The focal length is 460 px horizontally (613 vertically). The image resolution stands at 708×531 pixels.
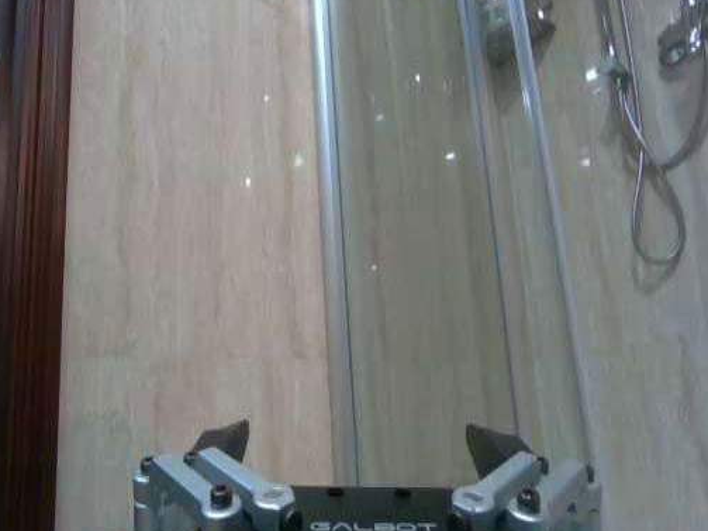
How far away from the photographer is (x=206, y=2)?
3.043 feet

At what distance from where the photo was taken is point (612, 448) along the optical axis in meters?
1.30

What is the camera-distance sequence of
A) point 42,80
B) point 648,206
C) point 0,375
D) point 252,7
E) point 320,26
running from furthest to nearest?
1. point 648,206
2. point 320,26
3. point 252,7
4. point 42,80
5. point 0,375

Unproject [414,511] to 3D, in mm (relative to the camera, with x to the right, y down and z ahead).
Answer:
(17, 51, 126)

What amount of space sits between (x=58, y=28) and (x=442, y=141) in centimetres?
64.9

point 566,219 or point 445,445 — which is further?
point 566,219

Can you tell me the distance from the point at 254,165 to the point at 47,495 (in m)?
0.56

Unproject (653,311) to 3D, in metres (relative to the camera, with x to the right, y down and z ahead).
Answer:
(0.818, 0.096, 1.270)

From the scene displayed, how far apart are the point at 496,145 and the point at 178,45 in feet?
1.97

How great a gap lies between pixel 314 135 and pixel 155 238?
1.394 ft

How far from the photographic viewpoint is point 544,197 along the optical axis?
27.57 inches

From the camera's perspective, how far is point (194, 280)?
795mm

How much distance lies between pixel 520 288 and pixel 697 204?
852mm

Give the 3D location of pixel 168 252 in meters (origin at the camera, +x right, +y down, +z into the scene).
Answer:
(-0.320, -0.017, 0.774)

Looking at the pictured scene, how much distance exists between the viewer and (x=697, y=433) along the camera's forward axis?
116.7 centimetres

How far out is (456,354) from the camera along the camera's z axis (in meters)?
0.76

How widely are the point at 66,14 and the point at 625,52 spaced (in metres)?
1.43

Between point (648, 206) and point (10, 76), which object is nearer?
point (10, 76)

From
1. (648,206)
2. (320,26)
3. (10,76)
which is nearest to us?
(10,76)

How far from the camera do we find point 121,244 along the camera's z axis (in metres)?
0.73

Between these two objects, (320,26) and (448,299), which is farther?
(320,26)

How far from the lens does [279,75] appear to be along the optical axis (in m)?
1.02

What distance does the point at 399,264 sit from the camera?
874mm
